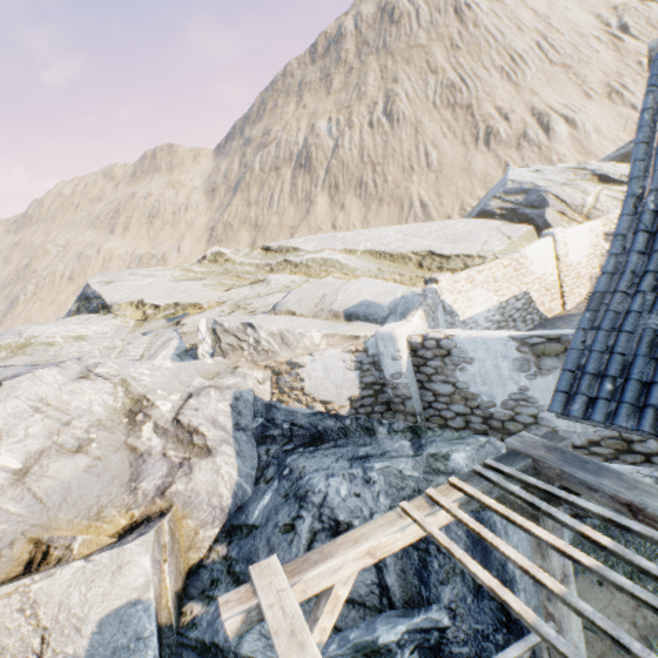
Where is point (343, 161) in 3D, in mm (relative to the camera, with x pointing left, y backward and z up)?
(-1805, -61838, 22859)

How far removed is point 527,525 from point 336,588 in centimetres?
163

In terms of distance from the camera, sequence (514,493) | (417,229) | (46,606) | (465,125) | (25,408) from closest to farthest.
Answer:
(514,493), (46,606), (25,408), (417,229), (465,125)

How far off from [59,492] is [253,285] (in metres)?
12.0

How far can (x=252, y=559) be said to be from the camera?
640 cm

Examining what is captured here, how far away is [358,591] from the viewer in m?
6.02

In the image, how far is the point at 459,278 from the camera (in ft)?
50.1

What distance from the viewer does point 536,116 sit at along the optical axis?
52.7 metres

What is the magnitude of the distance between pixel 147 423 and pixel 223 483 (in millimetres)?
2029

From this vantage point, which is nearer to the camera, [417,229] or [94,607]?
[94,607]

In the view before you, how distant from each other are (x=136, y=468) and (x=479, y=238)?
60.7 feet

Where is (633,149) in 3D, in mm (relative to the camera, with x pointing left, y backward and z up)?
(-3001, -4579, 1764)

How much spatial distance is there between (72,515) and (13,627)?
1664 millimetres

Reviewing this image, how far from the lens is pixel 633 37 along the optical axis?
2286 inches

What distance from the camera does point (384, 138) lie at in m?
60.8

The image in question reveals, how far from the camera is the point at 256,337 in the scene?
36.1 feet

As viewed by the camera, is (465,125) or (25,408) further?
(465,125)

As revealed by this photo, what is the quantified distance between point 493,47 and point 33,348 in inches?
2729

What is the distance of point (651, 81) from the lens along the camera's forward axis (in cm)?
467

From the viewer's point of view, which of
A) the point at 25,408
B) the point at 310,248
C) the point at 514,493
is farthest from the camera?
the point at 310,248

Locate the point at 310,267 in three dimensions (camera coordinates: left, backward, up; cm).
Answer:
(88, -1973, 269)

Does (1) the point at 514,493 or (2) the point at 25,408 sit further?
(2) the point at 25,408

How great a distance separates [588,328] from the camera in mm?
4173
